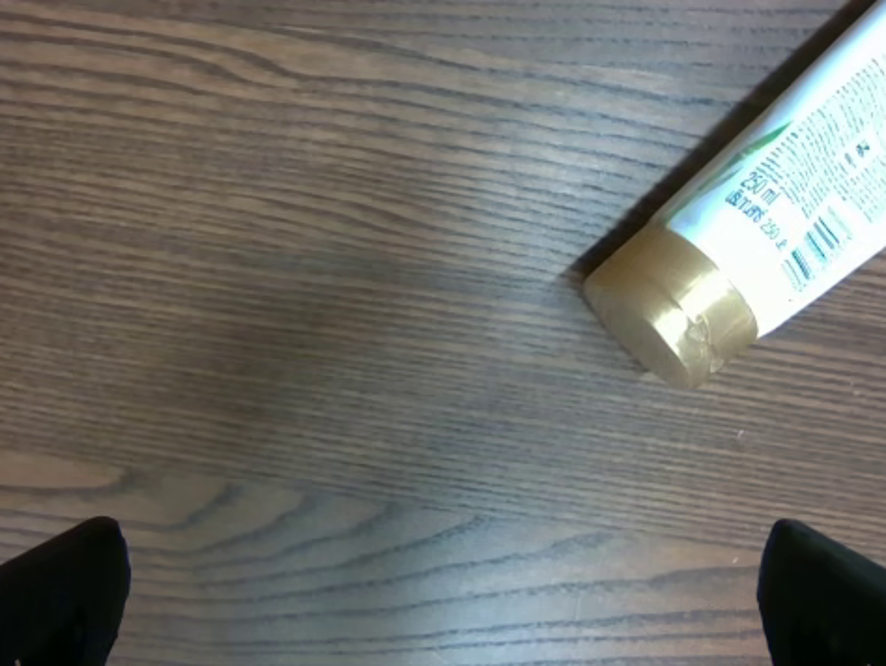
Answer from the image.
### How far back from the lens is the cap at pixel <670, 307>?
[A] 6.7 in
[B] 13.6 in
A

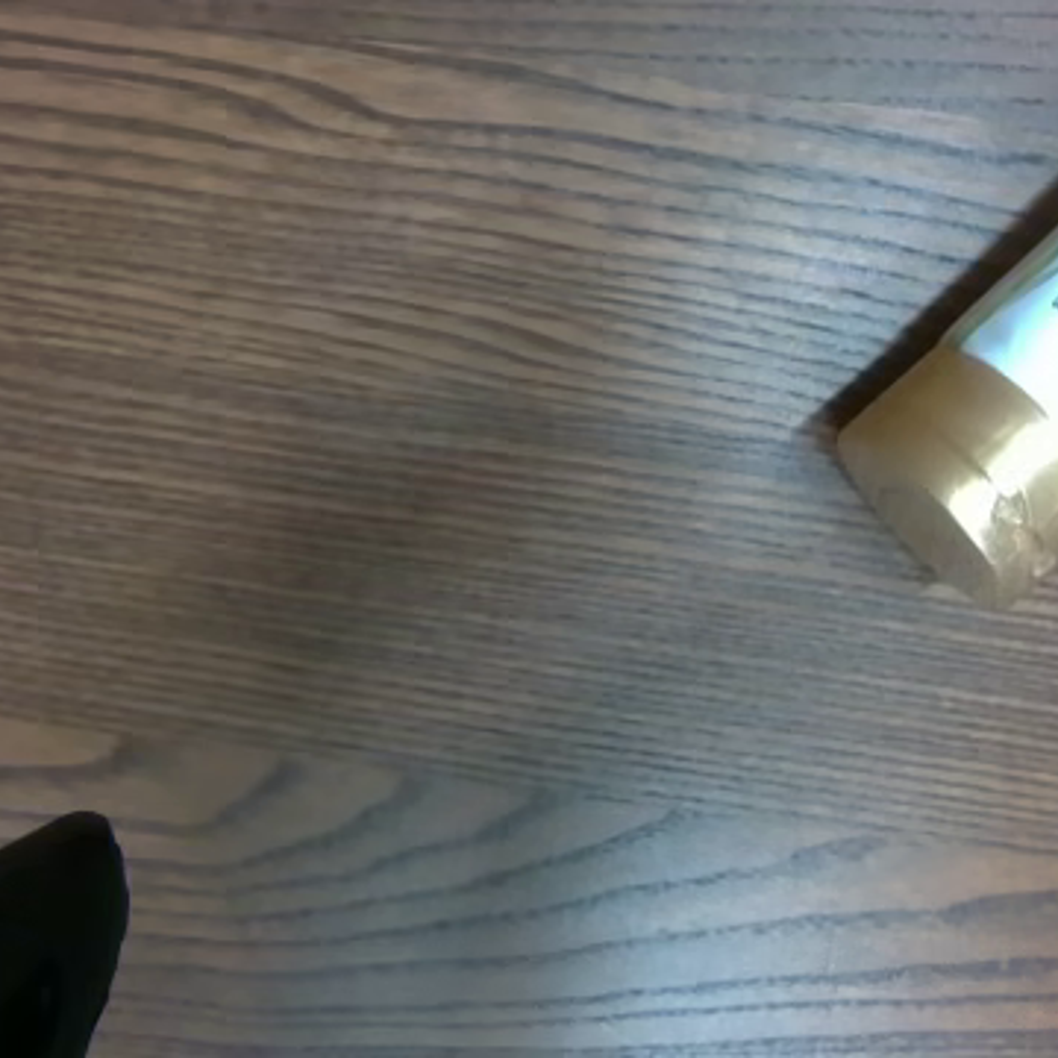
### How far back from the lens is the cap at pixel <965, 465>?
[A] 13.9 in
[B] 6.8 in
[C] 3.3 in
B

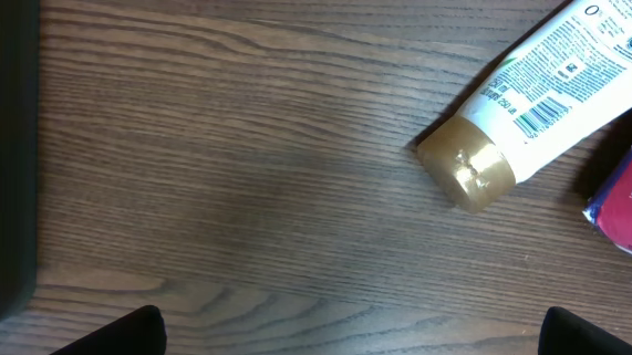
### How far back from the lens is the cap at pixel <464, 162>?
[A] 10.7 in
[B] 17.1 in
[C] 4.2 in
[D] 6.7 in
D

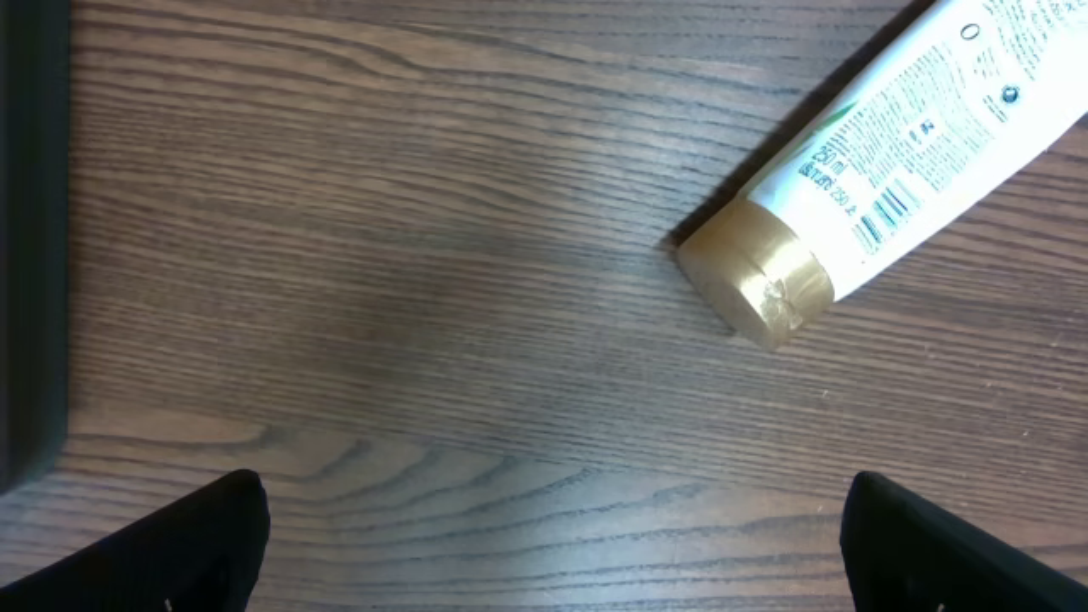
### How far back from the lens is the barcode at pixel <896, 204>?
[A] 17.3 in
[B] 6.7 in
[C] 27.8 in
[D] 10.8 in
B

